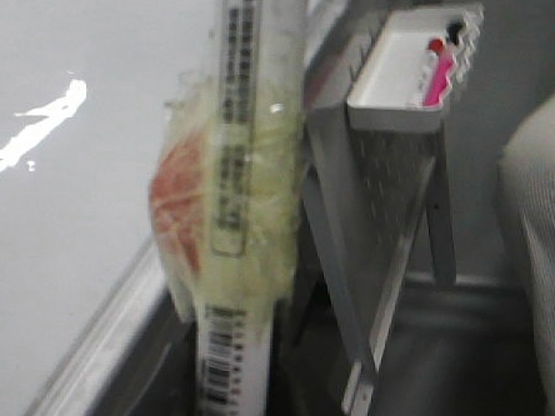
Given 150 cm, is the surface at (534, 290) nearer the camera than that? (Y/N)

Y.

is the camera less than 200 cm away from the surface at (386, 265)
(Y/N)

Y.

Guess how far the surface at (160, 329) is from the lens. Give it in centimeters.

24.7 cm.

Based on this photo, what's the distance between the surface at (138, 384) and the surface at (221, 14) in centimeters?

18.1 cm.

